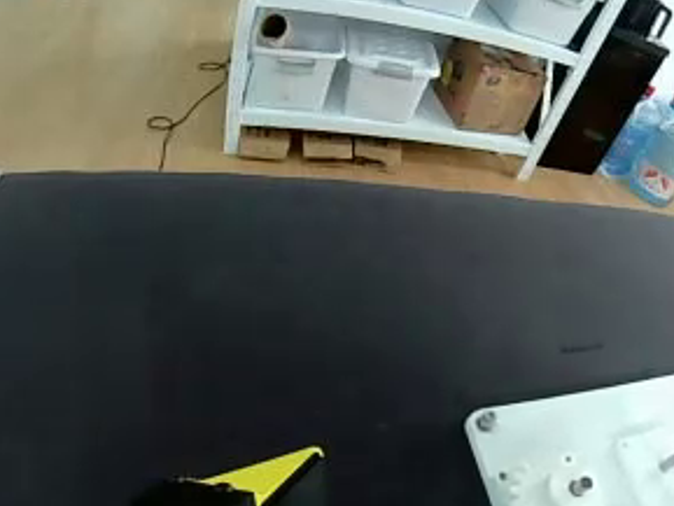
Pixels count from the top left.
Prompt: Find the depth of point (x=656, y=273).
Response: 43.0 cm

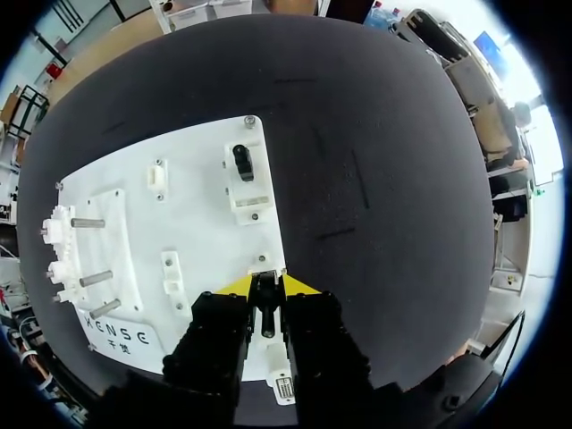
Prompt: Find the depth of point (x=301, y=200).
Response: 15.8 cm

